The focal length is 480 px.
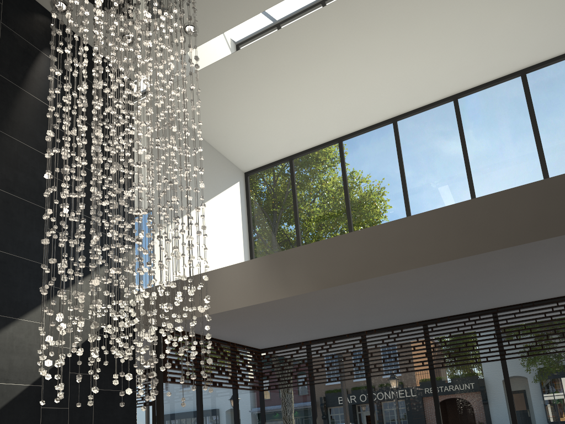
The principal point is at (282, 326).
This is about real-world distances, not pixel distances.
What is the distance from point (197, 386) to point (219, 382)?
377 millimetres

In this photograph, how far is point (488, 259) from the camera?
4120 millimetres

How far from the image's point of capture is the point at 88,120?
204 inches

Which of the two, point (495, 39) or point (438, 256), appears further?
point (495, 39)

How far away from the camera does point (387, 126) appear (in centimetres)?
714

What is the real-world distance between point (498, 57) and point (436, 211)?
132 inches

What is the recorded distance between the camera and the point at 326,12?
523 cm

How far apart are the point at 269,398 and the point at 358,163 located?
3850mm

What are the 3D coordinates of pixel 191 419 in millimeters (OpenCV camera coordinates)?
(-1115, 1148, 5847)

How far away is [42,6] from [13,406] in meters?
4.07

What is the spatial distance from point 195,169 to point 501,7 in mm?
4211

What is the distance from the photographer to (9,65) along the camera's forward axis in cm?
441

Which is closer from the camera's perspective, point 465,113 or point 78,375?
point 78,375

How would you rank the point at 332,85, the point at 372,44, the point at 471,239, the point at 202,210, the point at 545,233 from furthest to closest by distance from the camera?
the point at 202,210, the point at 332,85, the point at 372,44, the point at 471,239, the point at 545,233

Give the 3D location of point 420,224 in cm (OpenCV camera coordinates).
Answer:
(123, -91, 426)

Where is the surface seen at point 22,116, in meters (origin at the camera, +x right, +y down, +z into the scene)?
(-2.43, -1.96, 4.45)

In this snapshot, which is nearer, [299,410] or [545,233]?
[545,233]

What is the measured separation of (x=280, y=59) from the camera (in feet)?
19.1

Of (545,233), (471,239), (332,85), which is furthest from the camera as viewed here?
(332,85)

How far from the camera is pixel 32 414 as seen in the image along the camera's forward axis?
4.02m

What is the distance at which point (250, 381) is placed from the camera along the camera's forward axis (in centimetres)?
712

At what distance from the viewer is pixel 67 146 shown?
12.0 ft

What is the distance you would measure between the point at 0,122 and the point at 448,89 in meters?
5.56
